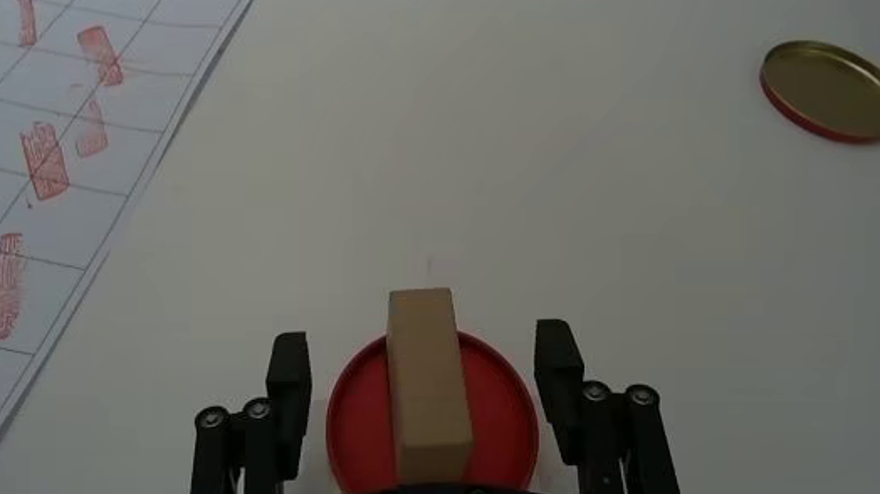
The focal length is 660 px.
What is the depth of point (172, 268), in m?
0.238
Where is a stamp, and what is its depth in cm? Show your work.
Position in the image: (424, 387)
Edges: (391, 389), (464, 382)
Apparent span = √((464 − 391)² + (389 − 382)²) = 73 px
Physical span ≈ 1.9 cm
Depth = focal length × physical span / apparent span = 660 × 1.9 / 73 = 17.2 cm
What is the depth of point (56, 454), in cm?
19.6
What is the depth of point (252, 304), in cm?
23.2
